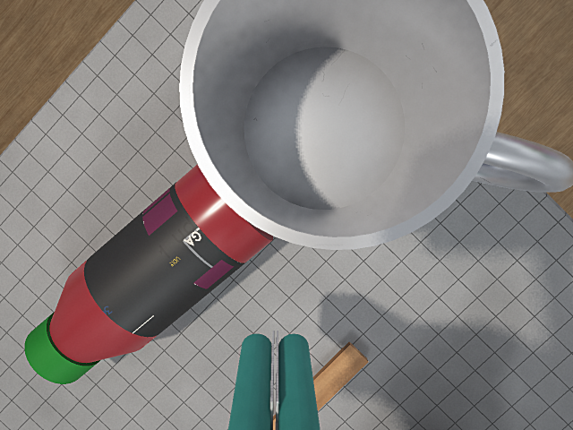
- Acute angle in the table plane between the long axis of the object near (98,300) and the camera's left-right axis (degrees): 40
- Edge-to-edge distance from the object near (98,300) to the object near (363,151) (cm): 0.7
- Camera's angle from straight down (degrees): 5
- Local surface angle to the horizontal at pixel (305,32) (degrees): 88
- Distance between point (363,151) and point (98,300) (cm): 12.7
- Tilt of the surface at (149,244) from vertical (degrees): 70
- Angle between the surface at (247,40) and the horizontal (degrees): 88
